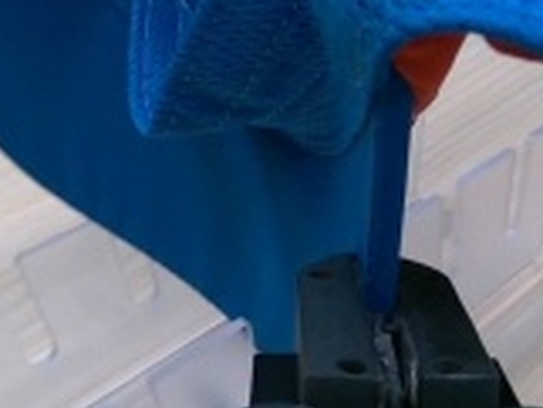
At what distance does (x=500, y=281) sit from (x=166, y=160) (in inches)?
6.48

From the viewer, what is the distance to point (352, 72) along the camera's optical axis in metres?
0.09

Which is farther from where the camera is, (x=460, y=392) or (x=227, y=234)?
(x=227, y=234)

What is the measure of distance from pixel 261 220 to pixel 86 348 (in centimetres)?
10.5

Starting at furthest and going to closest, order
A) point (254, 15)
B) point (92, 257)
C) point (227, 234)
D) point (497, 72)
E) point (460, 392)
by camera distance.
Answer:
point (497, 72) > point (92, 257) > point (227, 234) > point (254, 15) > point (460, 392)

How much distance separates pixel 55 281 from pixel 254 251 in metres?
0.08

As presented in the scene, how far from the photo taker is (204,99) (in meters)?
0.12

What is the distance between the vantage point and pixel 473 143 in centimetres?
38.4

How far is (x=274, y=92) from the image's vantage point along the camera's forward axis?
0.354 feet

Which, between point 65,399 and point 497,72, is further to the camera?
point 497,72

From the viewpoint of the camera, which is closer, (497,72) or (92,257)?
(92,257)

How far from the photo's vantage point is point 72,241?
22.1cm

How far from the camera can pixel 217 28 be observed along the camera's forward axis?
112mm

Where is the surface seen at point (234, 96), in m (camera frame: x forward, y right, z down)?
(0.122, -0.006, -0.017)

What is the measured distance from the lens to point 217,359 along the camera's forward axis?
17.9 cm

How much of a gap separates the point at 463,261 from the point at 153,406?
5.22 inches

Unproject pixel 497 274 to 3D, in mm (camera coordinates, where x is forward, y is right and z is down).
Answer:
(279, 88, 28)

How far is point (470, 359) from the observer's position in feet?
0.26

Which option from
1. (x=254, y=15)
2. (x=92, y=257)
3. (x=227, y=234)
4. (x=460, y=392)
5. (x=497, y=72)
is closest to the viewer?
(x=460, y=392)

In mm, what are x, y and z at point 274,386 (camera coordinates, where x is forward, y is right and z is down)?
(89, 0, 23)

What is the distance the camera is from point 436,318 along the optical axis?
0.09 metres

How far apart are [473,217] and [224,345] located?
112 millimetres

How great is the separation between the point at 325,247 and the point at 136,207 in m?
0.06
